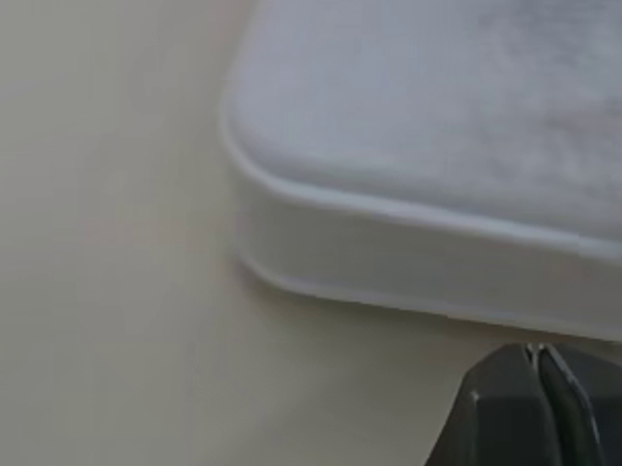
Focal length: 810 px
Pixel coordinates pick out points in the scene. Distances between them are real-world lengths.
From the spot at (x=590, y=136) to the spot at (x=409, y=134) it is 26 mm.
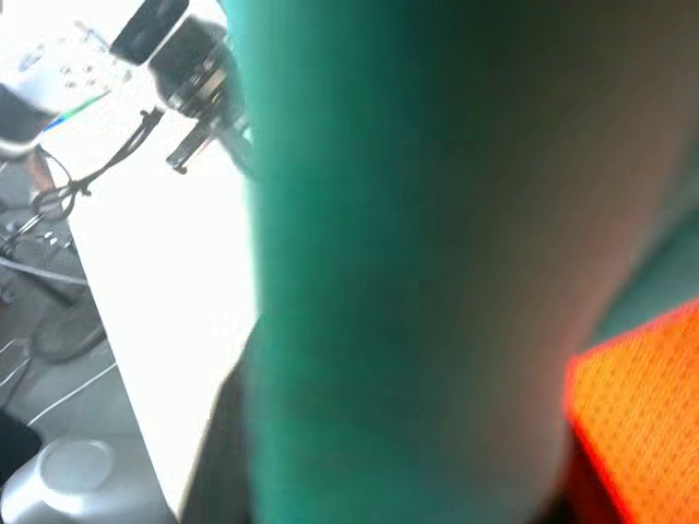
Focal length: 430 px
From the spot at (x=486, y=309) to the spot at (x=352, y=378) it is 24 mm.
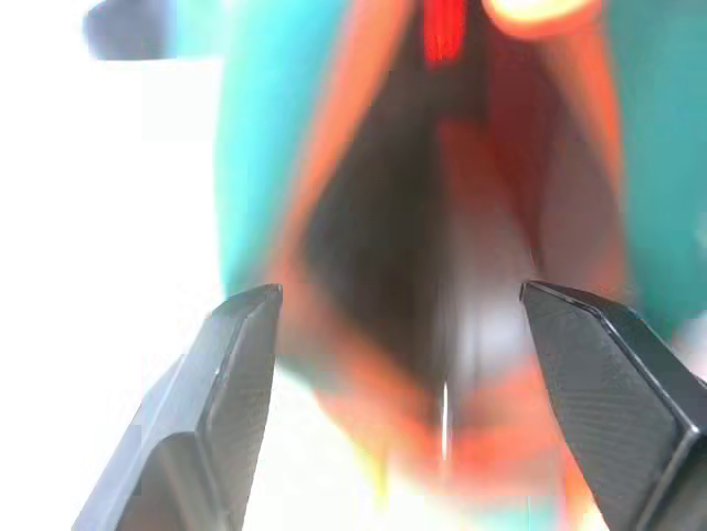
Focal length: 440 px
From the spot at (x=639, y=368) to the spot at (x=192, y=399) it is 66 mm.
